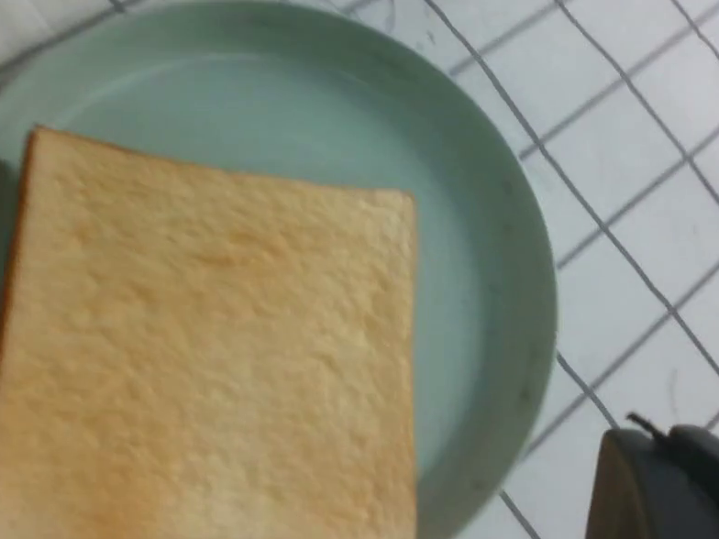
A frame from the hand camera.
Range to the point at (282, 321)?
Its depth is about 22.3 centimetres.
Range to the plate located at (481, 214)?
Its depth is about 27.5 centimetres.
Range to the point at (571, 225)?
Its depth is about 29.3 centimetres.
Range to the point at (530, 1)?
Its depth is about 31.9 centimetres.
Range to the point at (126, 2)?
Its depth is about 26.6 centimetres.
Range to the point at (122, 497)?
Its depth is about 19.6 centimetres.
